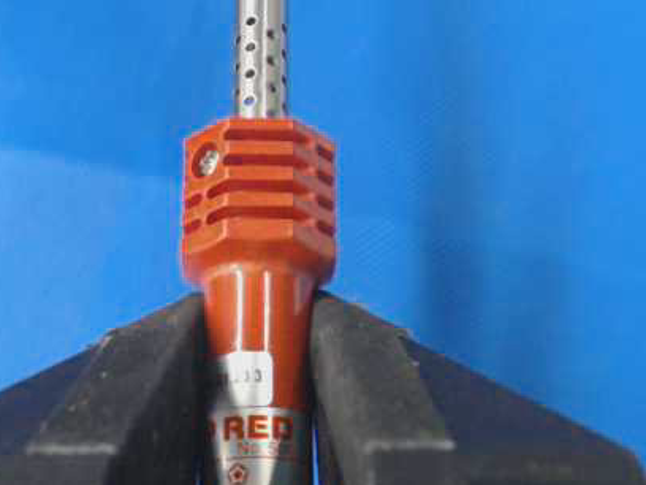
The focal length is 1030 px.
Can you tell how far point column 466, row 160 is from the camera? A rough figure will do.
0.21 metres, roughly.
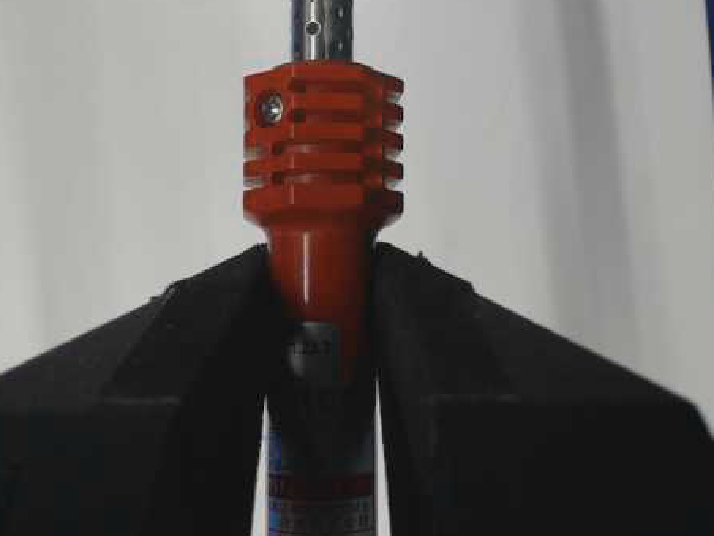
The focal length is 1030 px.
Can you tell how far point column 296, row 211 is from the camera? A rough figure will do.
0.14 metres, roughly.
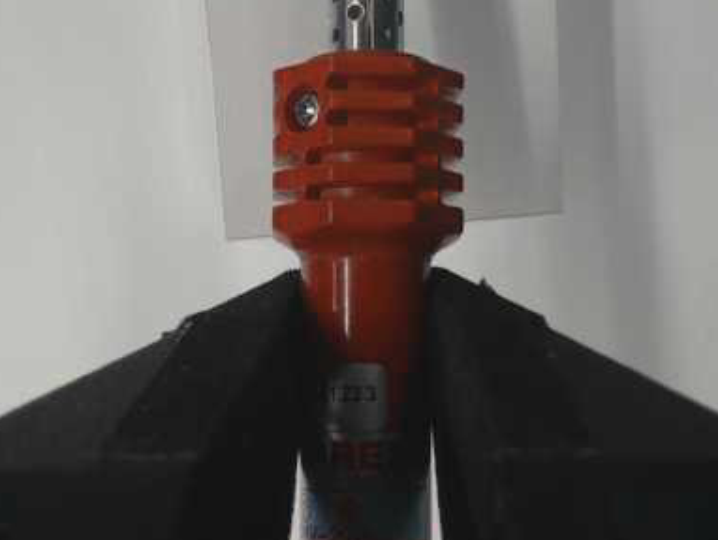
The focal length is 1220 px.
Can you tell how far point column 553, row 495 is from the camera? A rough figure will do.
0.08 metres, roughly.
